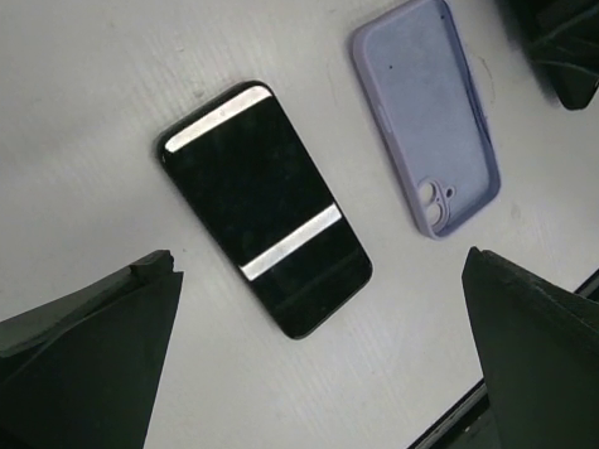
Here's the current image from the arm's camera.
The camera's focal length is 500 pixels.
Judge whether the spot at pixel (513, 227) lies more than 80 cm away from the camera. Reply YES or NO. NO
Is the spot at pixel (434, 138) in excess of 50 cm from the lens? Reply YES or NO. NO
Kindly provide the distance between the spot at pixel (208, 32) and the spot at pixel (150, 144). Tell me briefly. Estimated: 6 cm.
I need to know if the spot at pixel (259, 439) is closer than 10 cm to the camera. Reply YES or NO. NO
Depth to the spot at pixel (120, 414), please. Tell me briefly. Its depth is about 11 cm.
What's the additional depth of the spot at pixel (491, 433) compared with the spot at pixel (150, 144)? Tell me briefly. 18 cm.
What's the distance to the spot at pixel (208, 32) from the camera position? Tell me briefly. 25 cm, roughly.
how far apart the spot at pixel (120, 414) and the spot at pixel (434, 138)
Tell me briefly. About 27 cm, straight-line.
